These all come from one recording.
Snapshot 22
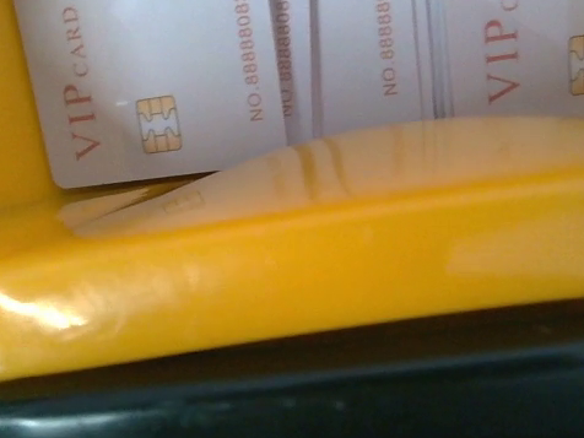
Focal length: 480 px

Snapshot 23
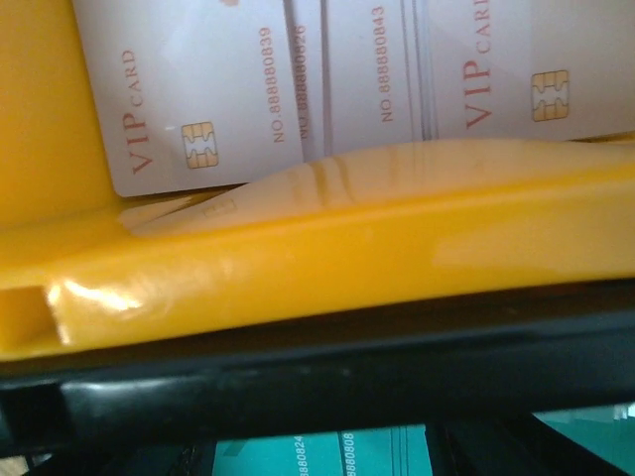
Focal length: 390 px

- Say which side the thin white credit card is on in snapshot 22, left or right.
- left
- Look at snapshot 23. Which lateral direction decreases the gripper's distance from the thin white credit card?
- left
